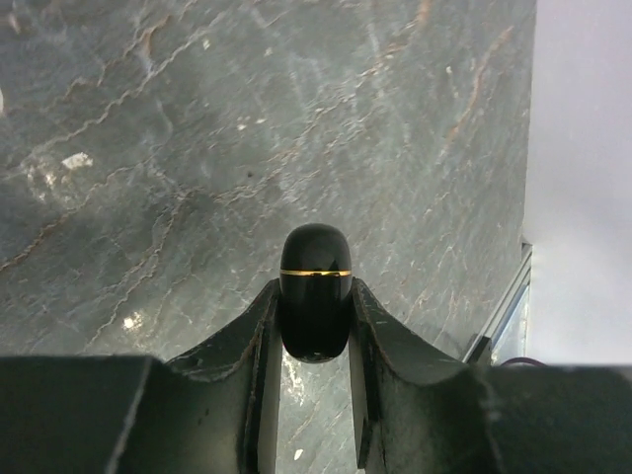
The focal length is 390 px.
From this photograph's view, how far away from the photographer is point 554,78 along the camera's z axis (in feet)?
1.567

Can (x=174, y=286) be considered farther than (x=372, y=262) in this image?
No

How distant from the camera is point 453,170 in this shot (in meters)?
0.332

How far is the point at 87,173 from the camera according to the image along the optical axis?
12.0cm

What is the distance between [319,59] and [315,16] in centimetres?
1.9

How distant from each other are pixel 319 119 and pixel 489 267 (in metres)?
0.349

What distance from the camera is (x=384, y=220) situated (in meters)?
0.261

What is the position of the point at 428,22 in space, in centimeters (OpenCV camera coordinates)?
(7.1, -14.5, 25.7)

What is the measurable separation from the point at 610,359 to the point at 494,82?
1.754 feet

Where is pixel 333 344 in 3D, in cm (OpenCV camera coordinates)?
(0.4, 3.2, 11.8)

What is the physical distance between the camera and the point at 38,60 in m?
0.106

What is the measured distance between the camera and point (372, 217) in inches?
9.78

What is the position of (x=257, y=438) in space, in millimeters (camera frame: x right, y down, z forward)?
(-13, 41, 78)

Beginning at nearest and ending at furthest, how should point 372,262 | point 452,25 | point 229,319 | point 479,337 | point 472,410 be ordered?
point 472,410 < point 229,319 < point 372,262 < point 452,25 < point 479,337

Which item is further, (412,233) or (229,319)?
(412,233)

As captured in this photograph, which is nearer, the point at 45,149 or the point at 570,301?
the point at 45,149

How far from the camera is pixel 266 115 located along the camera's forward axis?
0.555 ft

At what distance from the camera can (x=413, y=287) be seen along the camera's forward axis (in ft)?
1.028

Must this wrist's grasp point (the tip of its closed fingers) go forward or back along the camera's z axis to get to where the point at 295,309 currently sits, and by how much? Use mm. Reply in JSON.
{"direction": "back", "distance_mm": 34}

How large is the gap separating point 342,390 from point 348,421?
0.100ft

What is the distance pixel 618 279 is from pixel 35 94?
2.280ft

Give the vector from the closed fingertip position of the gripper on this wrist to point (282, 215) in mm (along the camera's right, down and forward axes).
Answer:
(-17, -30, 38)

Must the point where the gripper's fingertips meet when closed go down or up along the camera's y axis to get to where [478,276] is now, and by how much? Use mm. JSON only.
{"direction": "down", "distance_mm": 24}

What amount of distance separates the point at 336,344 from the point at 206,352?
0.157ft

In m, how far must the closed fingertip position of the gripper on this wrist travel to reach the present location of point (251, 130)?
0.072

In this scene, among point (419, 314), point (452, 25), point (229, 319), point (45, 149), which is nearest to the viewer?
point (45, 149)

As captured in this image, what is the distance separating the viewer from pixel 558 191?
54.4cm
